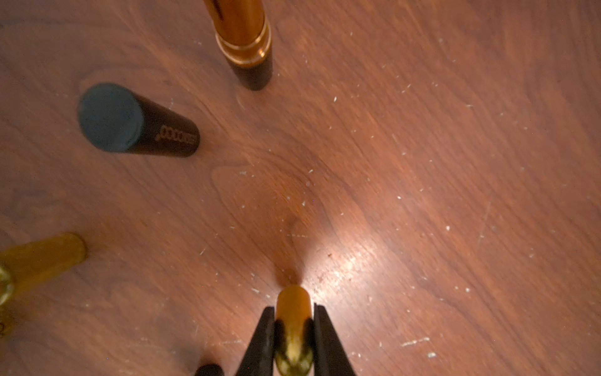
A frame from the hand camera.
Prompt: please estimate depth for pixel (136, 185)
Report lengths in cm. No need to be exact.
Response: About 12 cm.

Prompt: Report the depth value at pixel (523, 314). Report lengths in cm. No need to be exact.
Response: About 14 cm.

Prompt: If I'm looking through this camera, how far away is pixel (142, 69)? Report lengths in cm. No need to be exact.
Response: About 11 cm.

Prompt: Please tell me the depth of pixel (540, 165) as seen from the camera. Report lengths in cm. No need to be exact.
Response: About 13 cm.

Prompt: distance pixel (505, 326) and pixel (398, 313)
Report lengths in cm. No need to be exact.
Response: About 8 cm.

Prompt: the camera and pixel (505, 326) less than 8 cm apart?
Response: No.

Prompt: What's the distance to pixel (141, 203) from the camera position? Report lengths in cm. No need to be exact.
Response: About 12 cm.

